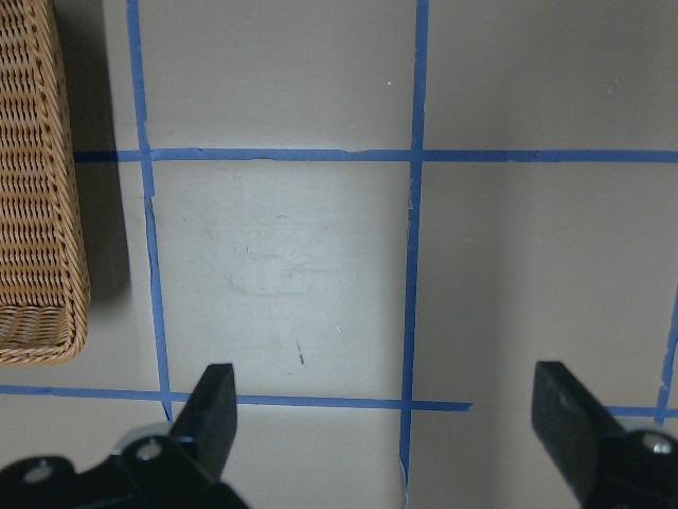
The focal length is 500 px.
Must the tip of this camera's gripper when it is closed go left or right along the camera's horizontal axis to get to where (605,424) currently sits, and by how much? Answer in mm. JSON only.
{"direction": "right", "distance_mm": 45}

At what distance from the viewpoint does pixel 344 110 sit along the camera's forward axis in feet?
1.386

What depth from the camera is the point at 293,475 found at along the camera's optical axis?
1.679 ft

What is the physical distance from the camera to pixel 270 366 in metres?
0.484

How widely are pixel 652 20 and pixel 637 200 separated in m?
0.144

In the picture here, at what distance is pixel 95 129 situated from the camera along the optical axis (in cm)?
43.9

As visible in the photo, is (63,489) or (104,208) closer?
(63,489)

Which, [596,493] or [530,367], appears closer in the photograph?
[596,493]

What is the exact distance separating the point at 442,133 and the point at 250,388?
0.993ft

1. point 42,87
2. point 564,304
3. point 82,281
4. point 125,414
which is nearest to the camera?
point 42,87

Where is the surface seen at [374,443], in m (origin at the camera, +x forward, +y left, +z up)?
(0.497, -0.027, -0.192)

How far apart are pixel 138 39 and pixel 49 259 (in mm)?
210

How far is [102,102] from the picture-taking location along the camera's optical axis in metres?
0.433

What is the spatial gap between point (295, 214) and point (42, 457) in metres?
0.358

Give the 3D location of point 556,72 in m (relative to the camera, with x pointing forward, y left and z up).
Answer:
(0.405, -0.171, 0.147)

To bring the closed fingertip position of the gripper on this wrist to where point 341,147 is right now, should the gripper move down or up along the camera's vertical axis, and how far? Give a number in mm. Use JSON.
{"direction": "up", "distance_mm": 129}

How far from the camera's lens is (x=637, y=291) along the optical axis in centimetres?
44.4

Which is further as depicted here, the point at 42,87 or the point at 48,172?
the point at 48,172

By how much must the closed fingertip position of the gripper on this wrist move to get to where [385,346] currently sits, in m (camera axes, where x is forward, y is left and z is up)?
(0.312, -0.024, -0.050)

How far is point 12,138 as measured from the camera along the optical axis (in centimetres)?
42.7

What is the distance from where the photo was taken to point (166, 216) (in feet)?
1.490

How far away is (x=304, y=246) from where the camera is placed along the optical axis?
45.3 centimetres

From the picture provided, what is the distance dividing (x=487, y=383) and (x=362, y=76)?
0.996 ft

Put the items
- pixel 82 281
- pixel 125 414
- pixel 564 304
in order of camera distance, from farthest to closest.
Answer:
pixel 125 414
pixel 564 304
pixel 82 281

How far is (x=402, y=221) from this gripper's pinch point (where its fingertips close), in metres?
0.293

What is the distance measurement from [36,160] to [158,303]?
0.163 metres

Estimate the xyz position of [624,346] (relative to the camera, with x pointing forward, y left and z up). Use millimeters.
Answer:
(458, -256, -86)
